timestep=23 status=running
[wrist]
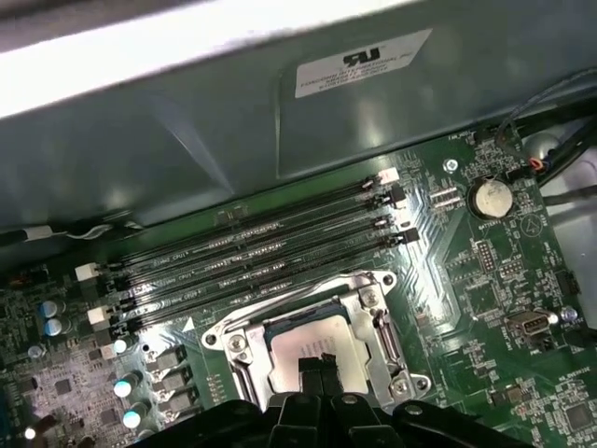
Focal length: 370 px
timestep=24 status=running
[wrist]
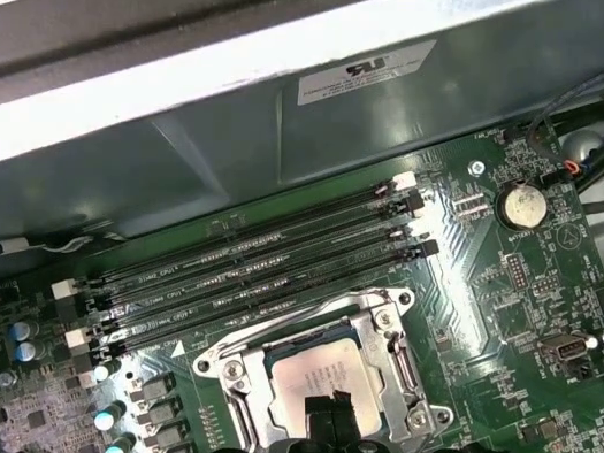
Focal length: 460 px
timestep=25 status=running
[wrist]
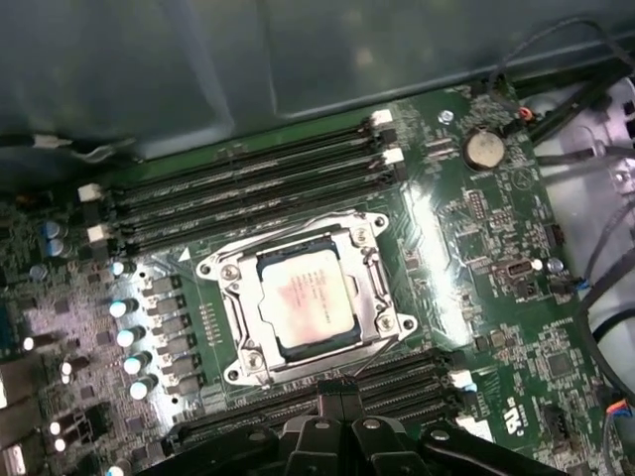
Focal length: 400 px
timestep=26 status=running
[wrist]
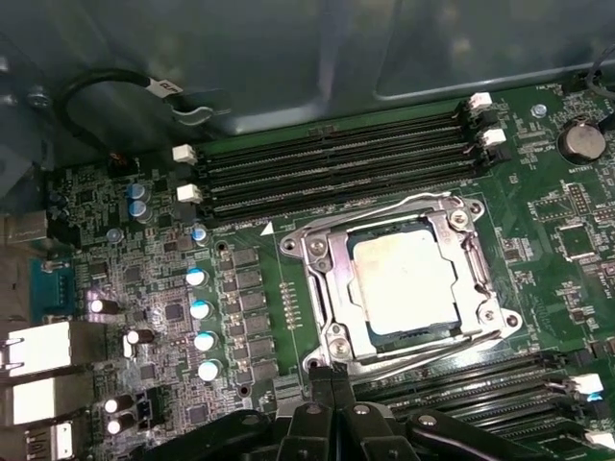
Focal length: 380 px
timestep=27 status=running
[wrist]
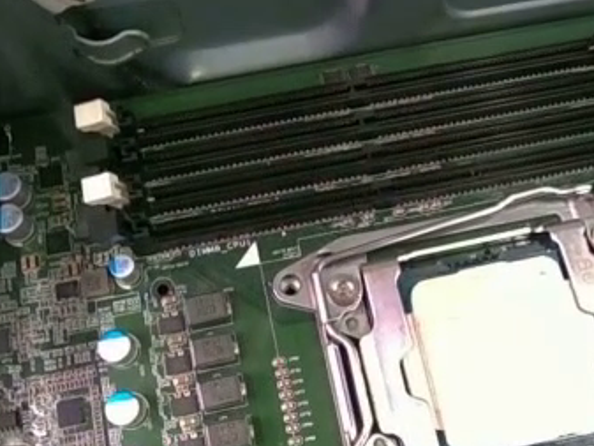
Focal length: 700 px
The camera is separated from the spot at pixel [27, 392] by 17.1 centimeters.
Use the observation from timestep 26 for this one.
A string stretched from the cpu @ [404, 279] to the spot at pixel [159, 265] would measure 11.4 centimeters.
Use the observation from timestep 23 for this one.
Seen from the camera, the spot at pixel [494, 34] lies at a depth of 8.9 centimeters.
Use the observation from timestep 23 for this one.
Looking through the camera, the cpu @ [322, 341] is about 17.9 centimeters away.
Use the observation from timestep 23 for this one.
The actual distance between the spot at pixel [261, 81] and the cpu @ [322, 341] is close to 13.5 centimeters.
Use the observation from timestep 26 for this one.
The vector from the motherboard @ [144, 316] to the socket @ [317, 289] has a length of 8.0 centimeters.
